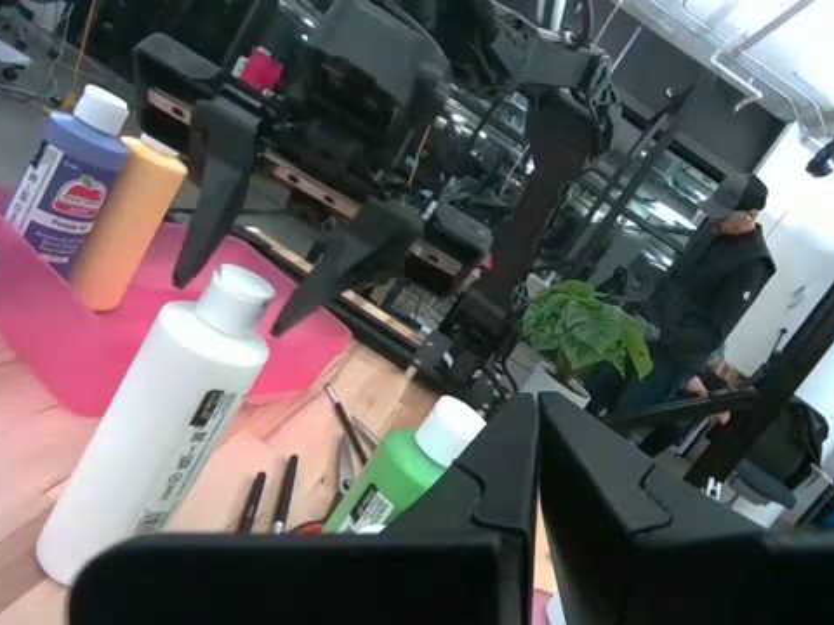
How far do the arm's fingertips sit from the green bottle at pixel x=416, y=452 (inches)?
6.2 in
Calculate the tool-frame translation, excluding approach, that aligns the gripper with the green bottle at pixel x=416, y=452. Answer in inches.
1.8 in left / 3.5 in down
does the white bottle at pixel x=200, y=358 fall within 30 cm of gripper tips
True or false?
true
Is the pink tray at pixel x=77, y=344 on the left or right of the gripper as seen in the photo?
left
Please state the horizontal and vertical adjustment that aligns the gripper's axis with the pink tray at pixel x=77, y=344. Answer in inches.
10.3 in left / 2.9 in down
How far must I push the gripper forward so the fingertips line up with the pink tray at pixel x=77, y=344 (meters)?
0.212 m
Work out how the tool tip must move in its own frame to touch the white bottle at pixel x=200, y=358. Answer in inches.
5.2 in left / 1.6 in down / 4.6 in forward
